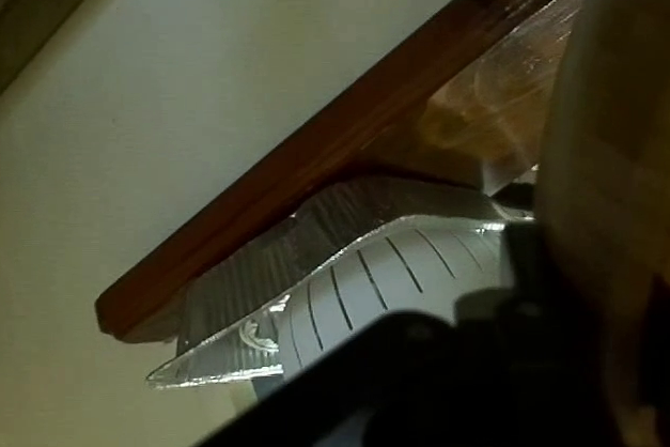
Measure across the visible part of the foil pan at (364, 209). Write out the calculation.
True size ~ 25.8 cm
Edges: (148, 376), (451, 187)
Size in pixels = sqrt((451 - 148)**2 + (376 - 187)**2) = 357 px
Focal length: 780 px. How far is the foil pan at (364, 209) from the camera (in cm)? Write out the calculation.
Distance = focal length * true size / size in pixels = 780 * 25.8 / 357 = 56.4 cm
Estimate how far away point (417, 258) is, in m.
0.551
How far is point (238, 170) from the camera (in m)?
0.694
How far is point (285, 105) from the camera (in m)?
0.673
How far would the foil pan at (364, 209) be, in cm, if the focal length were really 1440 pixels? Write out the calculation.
Distance = focal length * true size / size in pixels = 1440 * 25.8 / 357 = 104.1 cm
